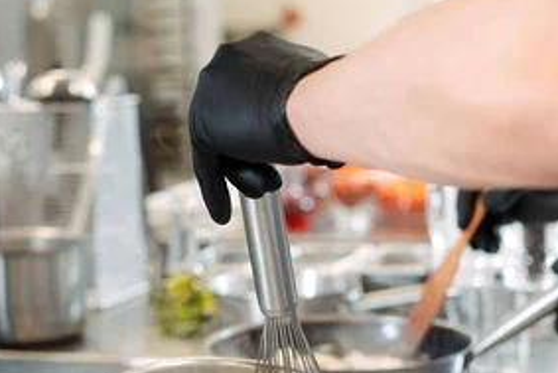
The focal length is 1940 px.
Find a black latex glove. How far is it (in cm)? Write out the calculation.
Pixel: (247, 119)
Opposite edges: (215, 220), (273, 36)
Size in the image = √((273 − 215)² + (220 − 36)²) = 193 px
Real size ≈ 12.7 cm
Depth = focal length × real size ÷ size in the image = 1940 × 12.7 ÷ 193 = 127.7 cm
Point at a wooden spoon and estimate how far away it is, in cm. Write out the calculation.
Pixel: (440, 285)
Opposite edges: (407, 350), (482, 194)
Size in the image = √((482 − 407)² + (350 − 194)²) = 173 px
Real size ≈ 15.4 cm
Depth = focal length × real size ÷ size in the image = 1940 × 15.4 ÷ 173 = 172.7 cm
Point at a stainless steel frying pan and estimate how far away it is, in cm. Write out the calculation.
Pixel: (385, 338)
Opposite edges: (208, 350), (555, 310)
Size in the image = √((555 − 208)² + (350 − 310)²) = 349 px
Real size ≈ 30.7 cm
Depth = focal length × real size ÷ size in the image = 1940 × 30.7 ÷ 349 = 170.7 cm
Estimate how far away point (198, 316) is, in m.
1.983
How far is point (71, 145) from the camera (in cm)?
213.7
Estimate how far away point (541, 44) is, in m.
1.079
